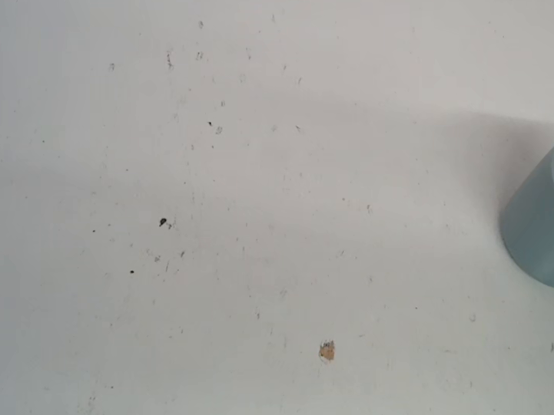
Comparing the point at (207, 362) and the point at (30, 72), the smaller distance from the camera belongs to the point at (207, 362).
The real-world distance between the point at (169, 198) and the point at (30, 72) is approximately 14.6 centimetres.
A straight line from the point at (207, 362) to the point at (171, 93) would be 18.6 centimetres long.
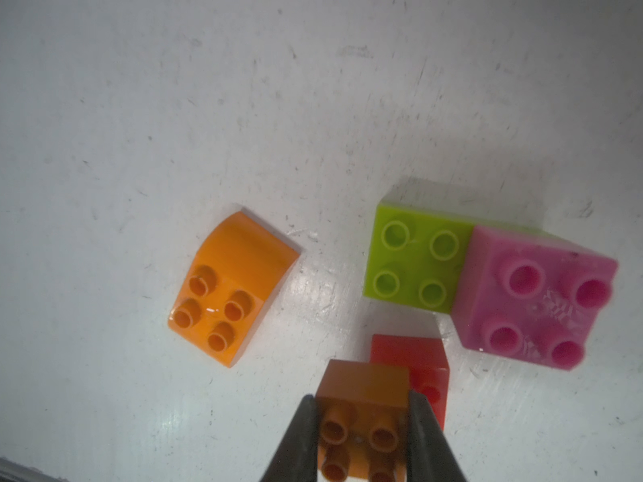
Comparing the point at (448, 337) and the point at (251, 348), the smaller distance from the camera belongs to the point at (448, 337).
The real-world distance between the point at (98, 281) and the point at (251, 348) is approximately 8.3 centimetres.
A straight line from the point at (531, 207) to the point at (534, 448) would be 10.6 centimetres long.
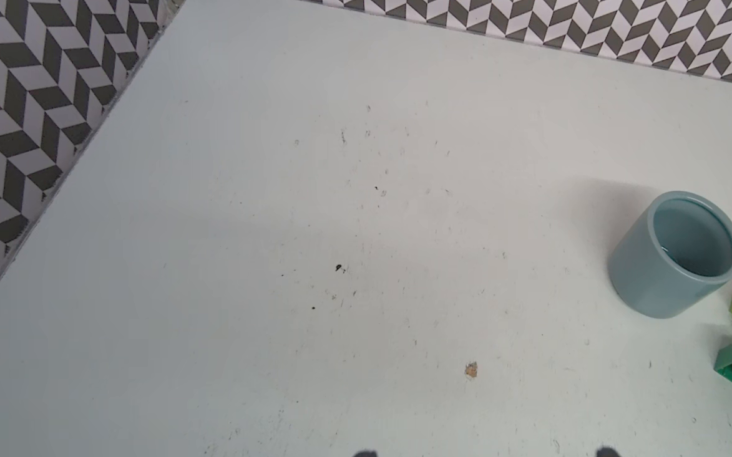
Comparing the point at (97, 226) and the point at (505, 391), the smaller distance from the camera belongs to the point at (505, 391).
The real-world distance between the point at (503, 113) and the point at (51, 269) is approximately 40.4 centimetres.
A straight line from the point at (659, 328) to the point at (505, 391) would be 14.4 centimetres long.
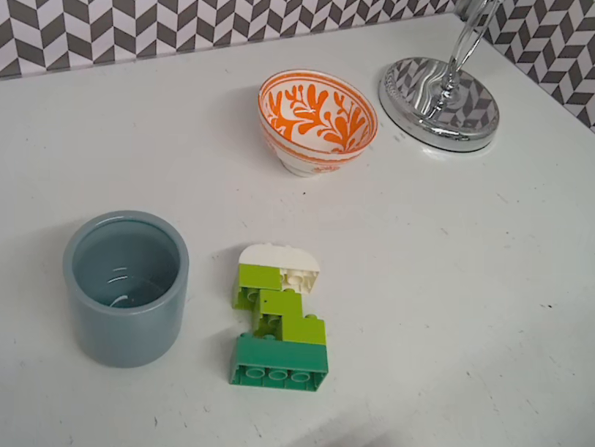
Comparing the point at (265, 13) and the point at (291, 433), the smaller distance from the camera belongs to the point at (291, 433).
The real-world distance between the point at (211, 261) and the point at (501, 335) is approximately 25.0 centimetres.
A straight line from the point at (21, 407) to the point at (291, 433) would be 17.7 centimetres long.
